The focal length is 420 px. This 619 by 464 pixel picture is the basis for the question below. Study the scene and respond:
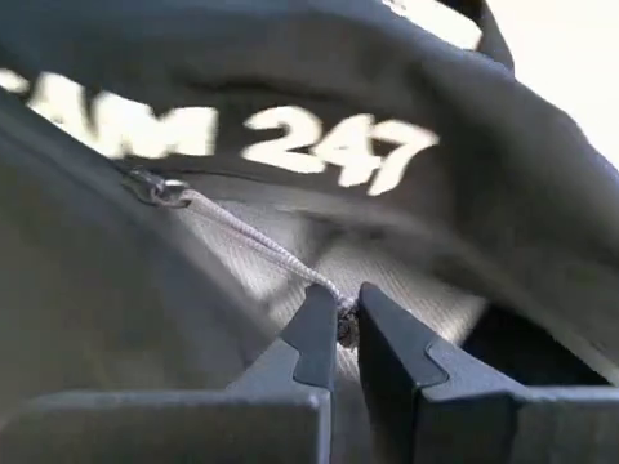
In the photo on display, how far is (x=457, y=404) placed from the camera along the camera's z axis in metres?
0.048

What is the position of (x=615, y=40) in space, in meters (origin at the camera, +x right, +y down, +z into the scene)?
(0.284, -0.177, 0.384)

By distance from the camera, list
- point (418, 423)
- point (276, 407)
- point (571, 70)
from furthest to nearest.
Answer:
point (571, 70) > point (418, 423) > point (276, 407)

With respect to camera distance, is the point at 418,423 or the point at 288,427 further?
the point at 418,423

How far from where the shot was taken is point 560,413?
0.035 meters

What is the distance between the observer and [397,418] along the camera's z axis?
67 millimetres

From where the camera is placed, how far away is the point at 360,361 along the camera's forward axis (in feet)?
0.302

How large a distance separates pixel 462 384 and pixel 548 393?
0.024 m

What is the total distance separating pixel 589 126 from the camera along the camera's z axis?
14.21 inches

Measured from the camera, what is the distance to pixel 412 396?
0.061 meters

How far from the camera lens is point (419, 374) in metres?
0.062

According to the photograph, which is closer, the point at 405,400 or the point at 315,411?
the point at 315,411

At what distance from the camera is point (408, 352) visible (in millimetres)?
69

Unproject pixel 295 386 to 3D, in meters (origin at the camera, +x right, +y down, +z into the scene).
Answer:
(-0.002, 0.022, 0.058)

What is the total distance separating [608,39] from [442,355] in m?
0.449

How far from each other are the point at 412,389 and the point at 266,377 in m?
0.021

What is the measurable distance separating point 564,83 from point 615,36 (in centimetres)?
8.5
